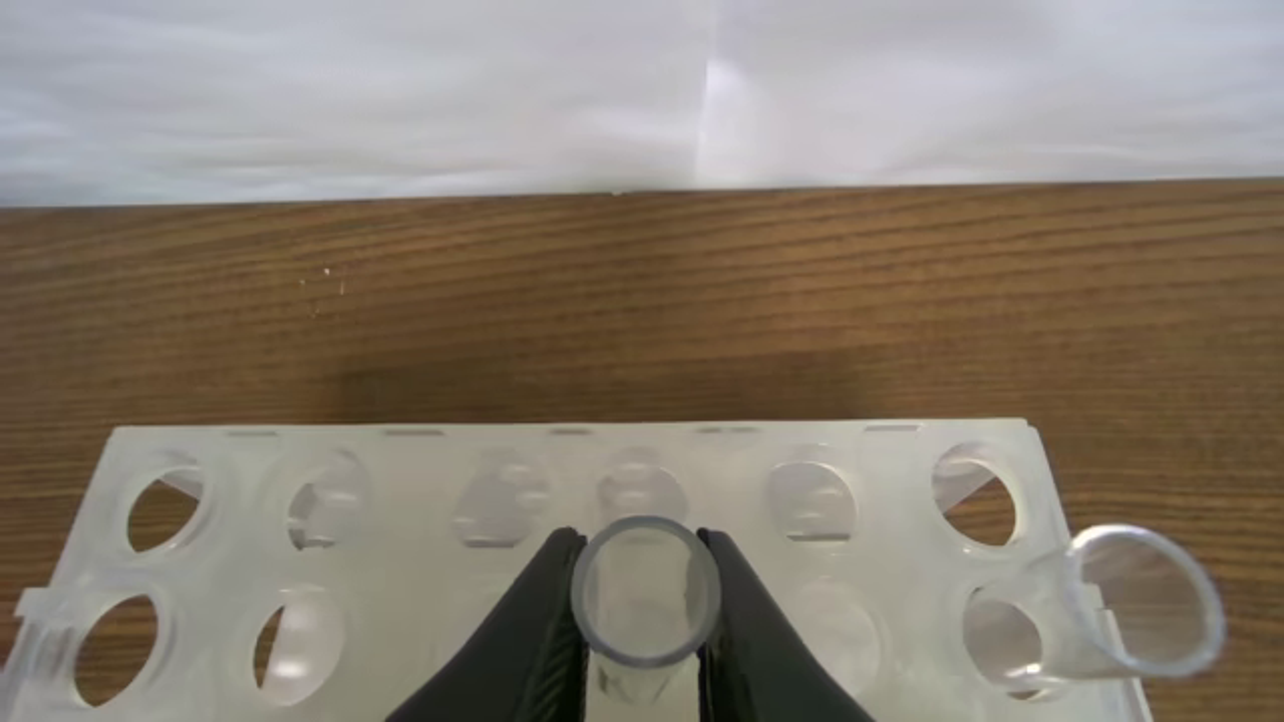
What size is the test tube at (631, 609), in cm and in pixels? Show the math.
Real size ~ 1.8 cm
Edge pixels: (596, 652), (694, 536)
Size in pixels = sqrt((694 - 596)**2 + (652 - 536)**2) = 152 px
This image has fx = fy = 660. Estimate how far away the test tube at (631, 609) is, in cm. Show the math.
Distance = focal length * real size / size in pixels = 660 * 1.8 / 152 = 7.8 cm
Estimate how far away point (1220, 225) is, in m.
0.266
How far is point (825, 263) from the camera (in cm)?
25.7
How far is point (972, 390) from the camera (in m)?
0.231
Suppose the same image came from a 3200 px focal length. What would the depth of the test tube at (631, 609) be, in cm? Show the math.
Distance = focal length * real size / size in pixels = 3200 * 1.8 / 152 = 37.9 cm
